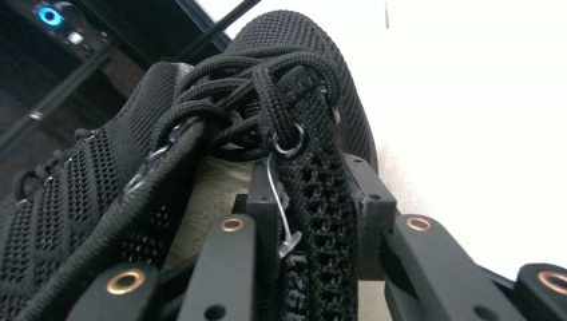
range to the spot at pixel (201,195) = 4 inches
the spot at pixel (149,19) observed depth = 48 inches
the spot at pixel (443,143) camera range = 15 inches
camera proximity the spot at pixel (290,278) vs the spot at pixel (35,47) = the spot at pixel (290,278)
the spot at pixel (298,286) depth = 3 inches
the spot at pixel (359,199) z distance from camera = 3 inches
